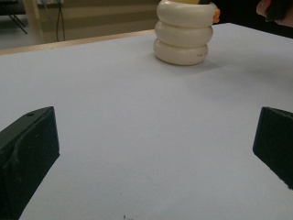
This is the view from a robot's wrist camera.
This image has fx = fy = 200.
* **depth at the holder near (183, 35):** 32.8 cm
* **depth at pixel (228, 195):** 16.0 cm
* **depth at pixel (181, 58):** 35.0 cm
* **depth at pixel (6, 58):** 33.3 cm
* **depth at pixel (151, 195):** 15.3 cm
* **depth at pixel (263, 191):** 16.5 cm
